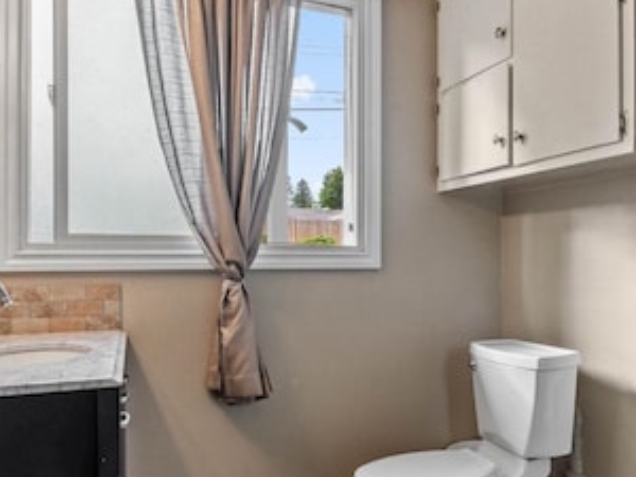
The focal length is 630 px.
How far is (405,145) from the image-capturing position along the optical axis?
2570mm

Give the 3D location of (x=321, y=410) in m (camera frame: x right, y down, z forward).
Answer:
(0.02, 0.66, 2.42)

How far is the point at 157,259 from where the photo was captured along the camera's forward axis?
7.53ft

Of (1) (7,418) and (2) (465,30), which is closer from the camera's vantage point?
(1) (7,418)

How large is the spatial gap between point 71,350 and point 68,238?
0.48 metres

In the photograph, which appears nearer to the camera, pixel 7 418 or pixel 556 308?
pixel 7 418

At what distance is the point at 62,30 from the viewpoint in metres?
2.30

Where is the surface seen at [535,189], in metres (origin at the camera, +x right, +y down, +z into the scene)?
(0.88, -0.20, 2.43)

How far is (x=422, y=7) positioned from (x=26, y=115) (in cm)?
150

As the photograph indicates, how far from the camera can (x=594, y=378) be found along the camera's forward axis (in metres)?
2.06

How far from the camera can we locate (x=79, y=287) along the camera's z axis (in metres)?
2.23

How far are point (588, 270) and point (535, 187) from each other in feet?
1.51

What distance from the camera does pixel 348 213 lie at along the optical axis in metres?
2.54

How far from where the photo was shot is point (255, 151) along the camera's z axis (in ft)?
7.58

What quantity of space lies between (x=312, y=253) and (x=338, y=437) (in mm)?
721

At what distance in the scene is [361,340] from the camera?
2.47 m

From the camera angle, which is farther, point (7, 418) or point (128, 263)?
point (128, 263)

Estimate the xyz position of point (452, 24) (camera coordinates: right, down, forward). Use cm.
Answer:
(54, -85, 247)

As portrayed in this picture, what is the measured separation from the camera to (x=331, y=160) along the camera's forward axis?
2556 mm

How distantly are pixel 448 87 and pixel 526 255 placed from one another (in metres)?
0.75

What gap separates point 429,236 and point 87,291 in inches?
49.5
